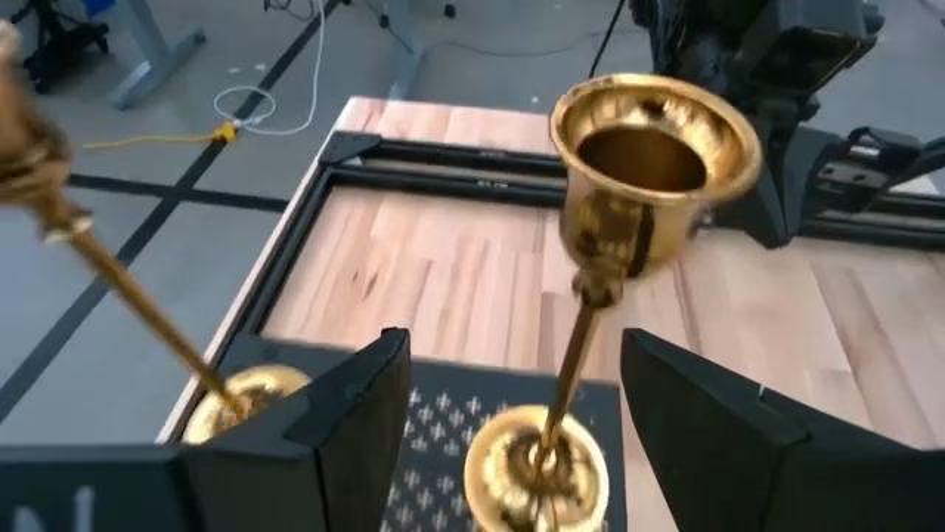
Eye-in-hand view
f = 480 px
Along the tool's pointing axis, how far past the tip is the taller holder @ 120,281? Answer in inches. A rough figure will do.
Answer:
around 1 in
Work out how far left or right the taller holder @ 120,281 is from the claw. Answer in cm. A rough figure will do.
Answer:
11 cm left
